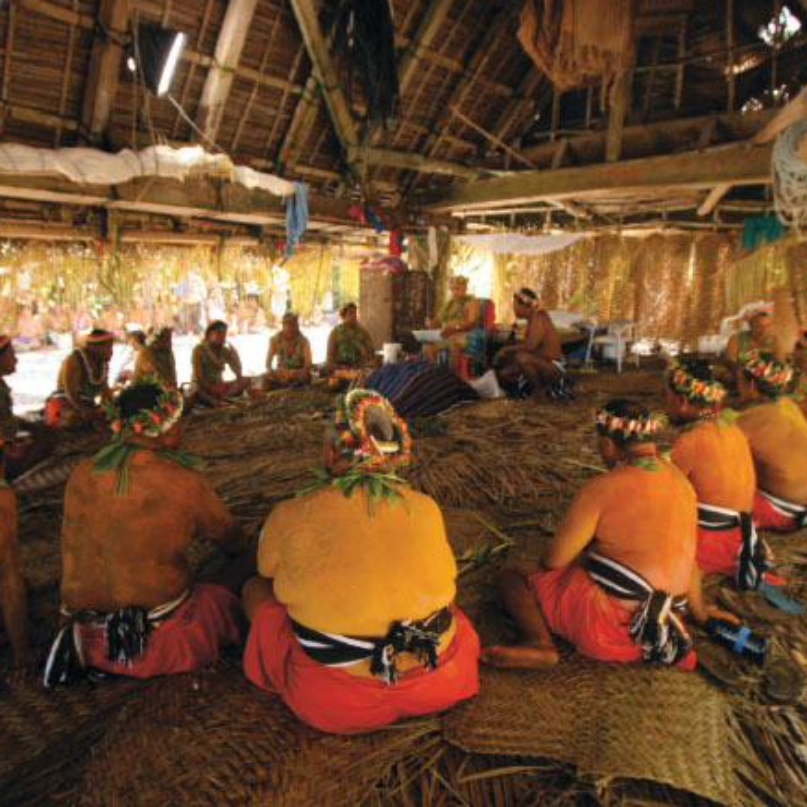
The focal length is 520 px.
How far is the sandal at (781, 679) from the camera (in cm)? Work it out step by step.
Opposite edges: (783, 655), (783, 704)
Actual size: about 19.2 cm
Size in pixels = 704 - 655 = 49 px
Depth = focal length * actual size / size in pixels = 520 * 19.2 / 49 = 203.8 cm
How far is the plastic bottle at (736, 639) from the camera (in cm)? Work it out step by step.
Opposite edges: (706, 622), (767, 655)
Actual size: about 29.6 cm
Size in pixels = sqrt((767 - 706)^2 + (655 - 622)^2) = 69 px
Depth = focal length * actual size / size in pixels = 520 * 29.6 / 69 = 223.1 cm
